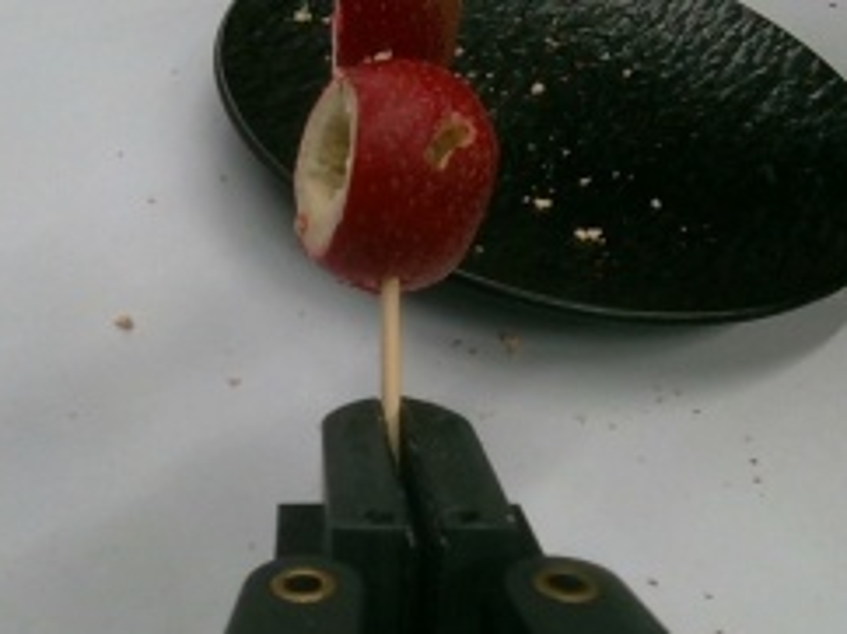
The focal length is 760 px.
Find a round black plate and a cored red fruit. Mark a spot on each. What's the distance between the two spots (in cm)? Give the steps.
Round black plate: at (694, 201), depth ≈ 22.4 cm
Cored red fruit: at (397, 162), depth ≈ 8.0 cm
Offset across the image ≈ 11.1 cm
Depth offset = 22.4 - 8.0 = 14.4 cm
Total distance = √(offset across the image² + depth offset²) = √(11.1² + 14.4²) = 18.2 cm
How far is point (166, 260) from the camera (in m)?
0.203
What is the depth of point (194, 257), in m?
0.204
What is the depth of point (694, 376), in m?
0.196
